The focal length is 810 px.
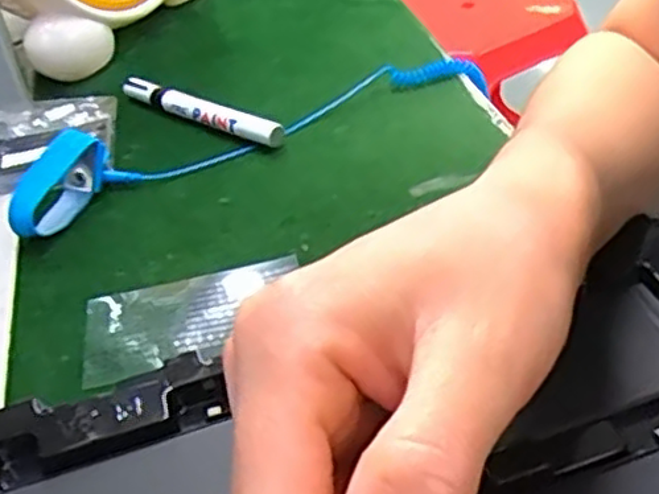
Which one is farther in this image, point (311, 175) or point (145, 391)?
point (311, 175)

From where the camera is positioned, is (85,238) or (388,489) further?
(85,238)

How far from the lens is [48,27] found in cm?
57.3

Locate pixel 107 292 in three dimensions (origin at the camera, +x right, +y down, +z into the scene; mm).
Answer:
(-113, 23, 414)

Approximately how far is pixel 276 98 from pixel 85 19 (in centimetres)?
16.5

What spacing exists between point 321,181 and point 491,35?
87.3cm

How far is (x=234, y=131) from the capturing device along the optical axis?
51.2 centimetres

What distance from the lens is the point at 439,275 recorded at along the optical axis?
0.570 ft

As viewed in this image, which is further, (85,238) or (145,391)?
(85,238)

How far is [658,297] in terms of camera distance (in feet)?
0.931

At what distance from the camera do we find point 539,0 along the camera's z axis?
4.157 feet

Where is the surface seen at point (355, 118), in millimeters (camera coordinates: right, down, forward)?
(17, -84, 522)

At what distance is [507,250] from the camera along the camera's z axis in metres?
0.183

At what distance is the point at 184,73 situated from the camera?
57.5 cm

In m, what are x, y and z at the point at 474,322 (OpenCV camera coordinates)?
(0.030, 0.015, 0.167)

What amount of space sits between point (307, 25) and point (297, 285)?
0.488 metres

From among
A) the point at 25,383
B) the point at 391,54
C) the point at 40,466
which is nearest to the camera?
the point at 40,466

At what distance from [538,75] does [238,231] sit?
2.994 ft

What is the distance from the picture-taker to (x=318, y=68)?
0.582 metres

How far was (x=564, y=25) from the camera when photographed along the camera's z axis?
1.241m

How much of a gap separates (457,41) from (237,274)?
0.919 meters

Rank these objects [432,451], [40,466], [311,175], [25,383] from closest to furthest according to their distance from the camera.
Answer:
[432,451] < [40,466] < [25,383] < [311,175]

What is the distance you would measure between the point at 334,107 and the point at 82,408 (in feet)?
0.998
